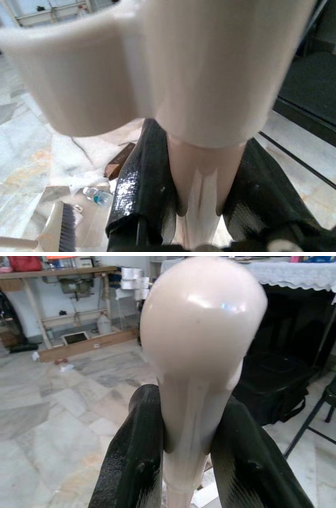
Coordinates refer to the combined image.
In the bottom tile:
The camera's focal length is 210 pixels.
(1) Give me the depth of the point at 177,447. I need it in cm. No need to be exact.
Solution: 8 cm
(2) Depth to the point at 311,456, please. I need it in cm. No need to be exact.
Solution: 100 cm
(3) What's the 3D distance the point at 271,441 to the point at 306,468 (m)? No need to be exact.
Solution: 1.12 m
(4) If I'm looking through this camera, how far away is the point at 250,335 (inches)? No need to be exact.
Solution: 2 in
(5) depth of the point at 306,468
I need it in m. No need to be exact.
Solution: 0.95 m
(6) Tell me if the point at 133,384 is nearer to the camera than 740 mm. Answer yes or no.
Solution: no
